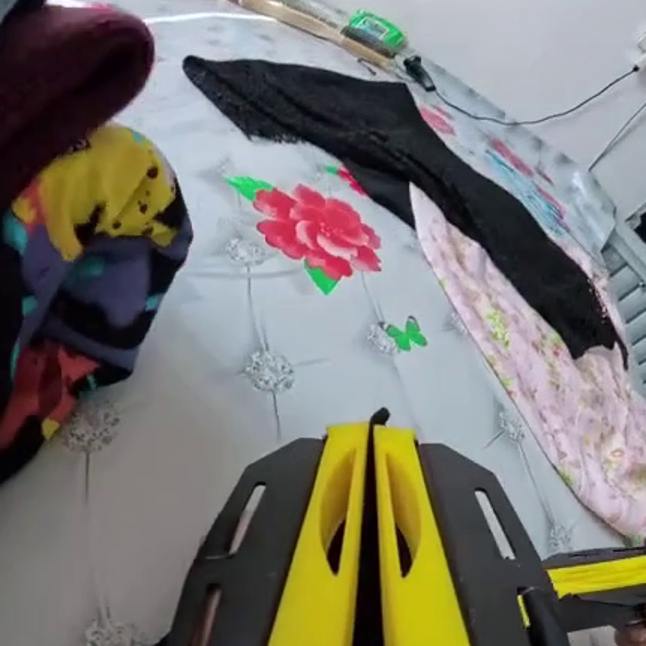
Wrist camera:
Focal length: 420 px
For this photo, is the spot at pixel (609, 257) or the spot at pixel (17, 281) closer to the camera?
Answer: The spot at pixel (17, 281) is closer.
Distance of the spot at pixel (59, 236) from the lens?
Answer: Estimated at 12.9 cm.
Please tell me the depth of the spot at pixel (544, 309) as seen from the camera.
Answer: 46.1 cm.
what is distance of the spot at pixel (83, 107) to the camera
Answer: Depth: 11.7 cm.
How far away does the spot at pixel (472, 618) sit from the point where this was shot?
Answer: 5.7 cm or so.
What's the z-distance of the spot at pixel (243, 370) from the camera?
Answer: About 24.7 cm from the camera.
